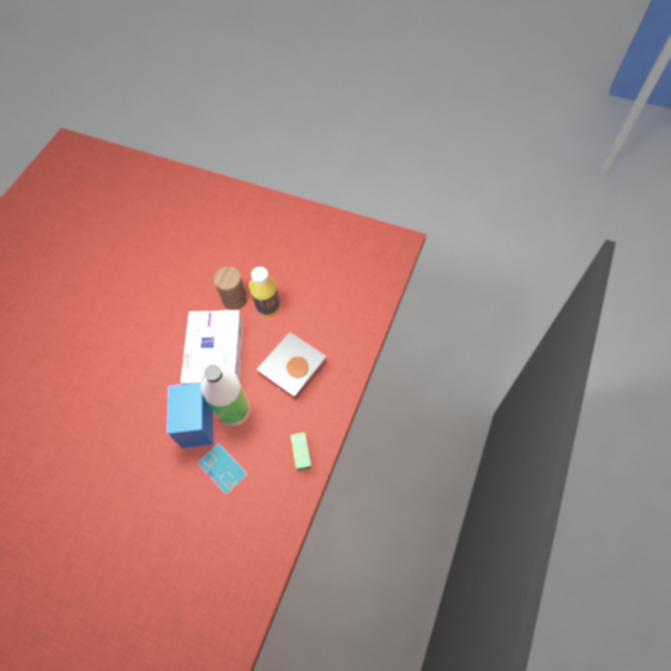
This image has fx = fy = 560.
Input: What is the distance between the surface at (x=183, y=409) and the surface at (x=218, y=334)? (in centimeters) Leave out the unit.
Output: 18
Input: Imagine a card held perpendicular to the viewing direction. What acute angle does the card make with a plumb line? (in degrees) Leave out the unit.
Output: 62
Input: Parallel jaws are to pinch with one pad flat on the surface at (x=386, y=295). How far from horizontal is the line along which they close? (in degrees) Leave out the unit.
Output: 90
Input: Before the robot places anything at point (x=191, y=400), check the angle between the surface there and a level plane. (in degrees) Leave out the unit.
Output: 0
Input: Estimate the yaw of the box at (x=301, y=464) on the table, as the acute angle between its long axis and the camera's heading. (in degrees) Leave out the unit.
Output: 8
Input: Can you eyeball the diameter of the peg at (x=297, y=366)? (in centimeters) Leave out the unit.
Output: 5
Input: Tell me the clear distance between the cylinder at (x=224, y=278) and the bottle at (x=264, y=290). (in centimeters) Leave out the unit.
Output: 2
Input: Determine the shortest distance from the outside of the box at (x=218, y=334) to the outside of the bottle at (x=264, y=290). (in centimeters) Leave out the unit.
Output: 4
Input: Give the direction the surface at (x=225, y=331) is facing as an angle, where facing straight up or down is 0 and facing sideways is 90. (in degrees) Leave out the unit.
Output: 0
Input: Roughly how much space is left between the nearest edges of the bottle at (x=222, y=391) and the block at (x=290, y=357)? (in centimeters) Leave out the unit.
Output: 5
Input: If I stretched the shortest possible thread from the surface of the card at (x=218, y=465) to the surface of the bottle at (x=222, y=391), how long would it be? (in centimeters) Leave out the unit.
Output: 4
